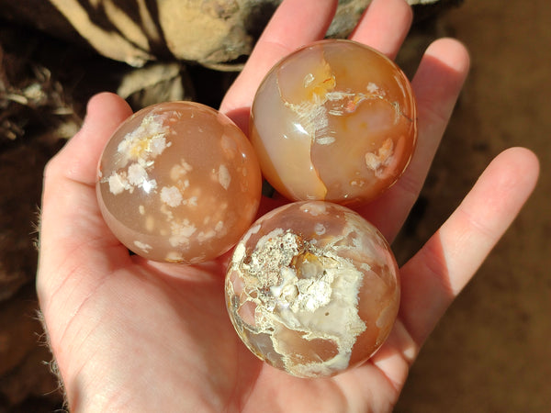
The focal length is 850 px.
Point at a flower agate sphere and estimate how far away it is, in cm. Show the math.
Location: (312, 289)
Opposite edges: (275, 210), (351, 366)
Apparent size = √((351 − 275)² + (366 − 210)²) = 174 px
Physical size ≈ 4.7 cm
Distance = focal length × physical size / apparent size = 850 × 4.7 / 174 = 23.0 cm
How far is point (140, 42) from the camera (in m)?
0.313
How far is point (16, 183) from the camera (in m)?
0.319
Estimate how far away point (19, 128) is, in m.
0.310
